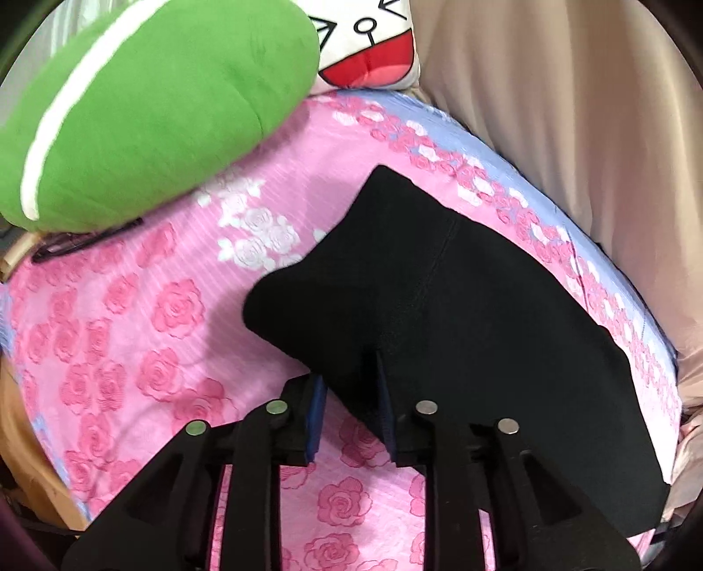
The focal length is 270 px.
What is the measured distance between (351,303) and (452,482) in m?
0.107

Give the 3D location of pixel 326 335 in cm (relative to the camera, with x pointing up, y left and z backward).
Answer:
(-2.5, 1.1, -13.2)

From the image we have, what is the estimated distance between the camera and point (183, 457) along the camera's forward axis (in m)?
0.052

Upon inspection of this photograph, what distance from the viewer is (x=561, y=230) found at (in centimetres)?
33.4

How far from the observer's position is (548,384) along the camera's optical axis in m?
0.163

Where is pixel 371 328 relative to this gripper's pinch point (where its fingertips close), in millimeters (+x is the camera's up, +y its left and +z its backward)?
(12, -12, -10)

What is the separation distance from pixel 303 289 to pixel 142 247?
12.7 cm

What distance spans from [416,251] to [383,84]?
39.5 centimetres

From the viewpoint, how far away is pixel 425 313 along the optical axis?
158 mm

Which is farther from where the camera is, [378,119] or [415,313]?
[378,119]

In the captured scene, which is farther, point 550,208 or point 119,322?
point 550,208

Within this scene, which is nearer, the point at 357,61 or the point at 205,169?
the point at 205,169

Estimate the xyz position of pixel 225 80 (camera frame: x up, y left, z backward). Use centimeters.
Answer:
(14.6, 8.8, -13.5)

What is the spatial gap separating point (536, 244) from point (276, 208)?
12.11 inches

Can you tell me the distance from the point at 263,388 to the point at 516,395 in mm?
169

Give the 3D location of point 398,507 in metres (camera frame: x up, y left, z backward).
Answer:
(-0.123, -0.027, -0.111)

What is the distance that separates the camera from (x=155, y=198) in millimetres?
152

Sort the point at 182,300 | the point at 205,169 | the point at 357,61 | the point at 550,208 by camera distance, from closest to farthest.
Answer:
the point at 182,300 < the point at 205,169 < the point at 357,61 < the point at 550,208

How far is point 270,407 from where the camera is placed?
0.078m

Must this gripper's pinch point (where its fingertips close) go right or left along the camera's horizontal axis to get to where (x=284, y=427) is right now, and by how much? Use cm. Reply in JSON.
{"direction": "left", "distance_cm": 2.0}

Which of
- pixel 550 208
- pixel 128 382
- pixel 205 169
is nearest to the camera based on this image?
pixel 128 382

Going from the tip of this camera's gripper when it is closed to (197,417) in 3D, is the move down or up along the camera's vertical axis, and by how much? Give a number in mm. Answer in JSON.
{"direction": "down", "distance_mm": 35}

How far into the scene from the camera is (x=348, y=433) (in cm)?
13.2

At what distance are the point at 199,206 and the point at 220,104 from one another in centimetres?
8.1

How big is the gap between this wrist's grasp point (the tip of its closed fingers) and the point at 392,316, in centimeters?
3.5

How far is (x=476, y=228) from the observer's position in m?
0.191

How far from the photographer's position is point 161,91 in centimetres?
10.4
